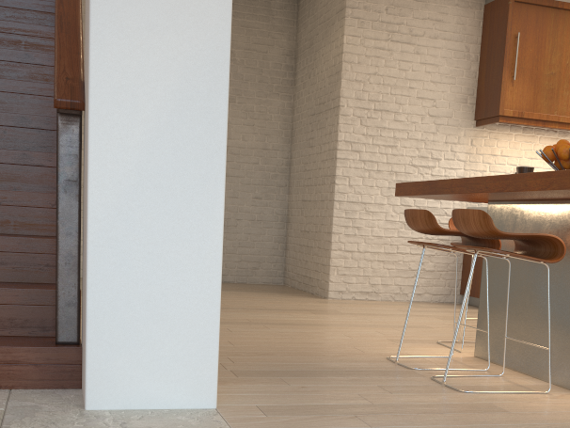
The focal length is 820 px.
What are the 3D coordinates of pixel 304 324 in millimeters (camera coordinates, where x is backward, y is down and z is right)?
(-5433, 735, 126)

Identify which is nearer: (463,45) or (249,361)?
(249,361)

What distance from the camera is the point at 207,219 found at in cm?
284

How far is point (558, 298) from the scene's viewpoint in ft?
12.1

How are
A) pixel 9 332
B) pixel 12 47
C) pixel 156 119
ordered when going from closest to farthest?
pixel 156 119 < pixel 9 332 < pixel 12 47

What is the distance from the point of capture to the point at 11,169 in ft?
13.0

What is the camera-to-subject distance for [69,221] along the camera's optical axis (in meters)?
3.11

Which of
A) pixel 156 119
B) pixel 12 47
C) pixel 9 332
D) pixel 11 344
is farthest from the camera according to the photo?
pixel 12 47

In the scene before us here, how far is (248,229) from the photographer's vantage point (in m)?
8.86

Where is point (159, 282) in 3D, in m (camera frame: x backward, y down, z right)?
(-2.79, 0.23, -0.42)

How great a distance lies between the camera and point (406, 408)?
299 centimetres

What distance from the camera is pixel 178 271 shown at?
281cm

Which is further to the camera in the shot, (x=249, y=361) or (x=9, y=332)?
(x=249, y=361)

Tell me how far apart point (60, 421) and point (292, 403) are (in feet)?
2.81

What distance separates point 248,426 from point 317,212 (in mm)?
5389

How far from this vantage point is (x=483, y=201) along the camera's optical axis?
4595 millimetres

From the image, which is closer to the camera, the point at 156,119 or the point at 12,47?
the point at 156,119

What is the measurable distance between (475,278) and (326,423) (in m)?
5.10

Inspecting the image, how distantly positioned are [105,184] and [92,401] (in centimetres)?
72

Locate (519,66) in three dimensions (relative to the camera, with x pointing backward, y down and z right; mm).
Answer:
(-7463, -1277, 2066)

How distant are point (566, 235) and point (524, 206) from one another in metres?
0.40

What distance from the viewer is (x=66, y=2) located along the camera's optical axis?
361cm

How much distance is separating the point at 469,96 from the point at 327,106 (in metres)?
1.31
